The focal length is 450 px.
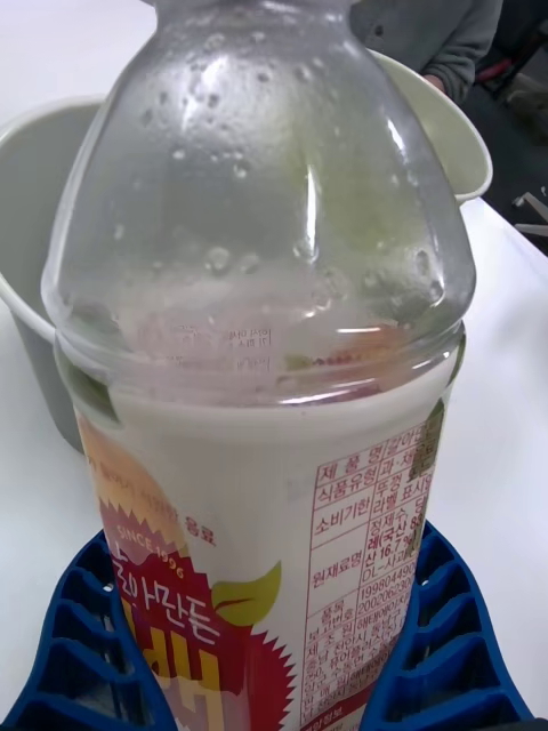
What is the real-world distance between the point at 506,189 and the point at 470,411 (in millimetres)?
2514

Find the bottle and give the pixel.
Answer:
(263, 377)

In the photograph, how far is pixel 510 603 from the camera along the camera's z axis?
1.526 ft

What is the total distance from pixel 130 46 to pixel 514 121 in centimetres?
326.5

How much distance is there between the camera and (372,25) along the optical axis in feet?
3.893

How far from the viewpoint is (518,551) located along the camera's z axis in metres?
0.500

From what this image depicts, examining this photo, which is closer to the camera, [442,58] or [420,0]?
[420,0]

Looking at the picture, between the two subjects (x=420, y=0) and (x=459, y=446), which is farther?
(x=420, y=0)

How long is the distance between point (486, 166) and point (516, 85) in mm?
3200

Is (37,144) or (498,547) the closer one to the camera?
(37,144)

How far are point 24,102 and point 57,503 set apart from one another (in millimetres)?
495

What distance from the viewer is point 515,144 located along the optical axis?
2.908 metres

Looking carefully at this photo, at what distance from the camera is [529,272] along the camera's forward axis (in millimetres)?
793

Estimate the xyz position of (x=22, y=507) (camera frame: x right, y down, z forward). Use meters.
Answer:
(-0.197, 0.110, 0.351)

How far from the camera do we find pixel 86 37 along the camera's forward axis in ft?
2.168

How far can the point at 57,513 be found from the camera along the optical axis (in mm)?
358

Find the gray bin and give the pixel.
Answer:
(34, 275)

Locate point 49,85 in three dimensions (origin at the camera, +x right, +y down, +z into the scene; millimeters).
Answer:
(-291, -370, 581)

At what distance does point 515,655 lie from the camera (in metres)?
0.440
